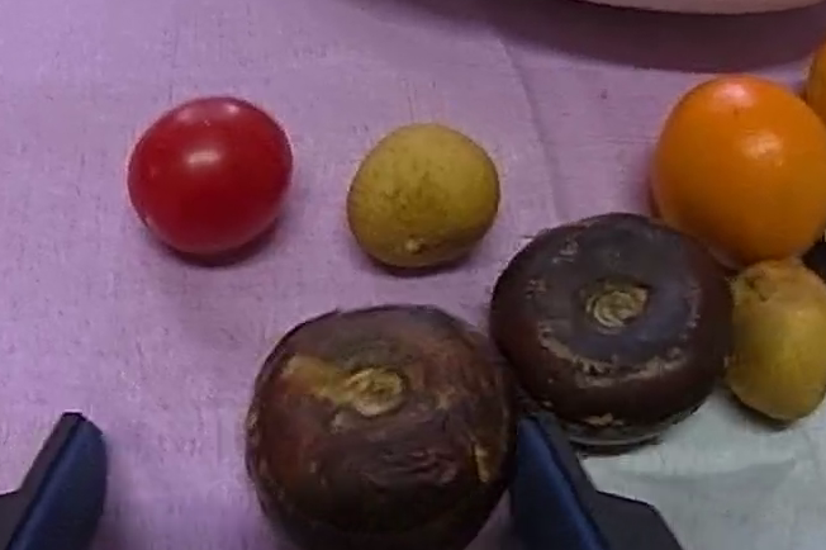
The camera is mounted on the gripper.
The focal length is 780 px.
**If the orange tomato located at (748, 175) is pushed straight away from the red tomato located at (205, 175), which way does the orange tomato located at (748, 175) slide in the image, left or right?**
right

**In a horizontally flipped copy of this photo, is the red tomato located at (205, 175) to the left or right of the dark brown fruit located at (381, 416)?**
right

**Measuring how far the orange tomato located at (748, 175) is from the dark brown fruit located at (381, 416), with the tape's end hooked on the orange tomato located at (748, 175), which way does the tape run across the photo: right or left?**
left

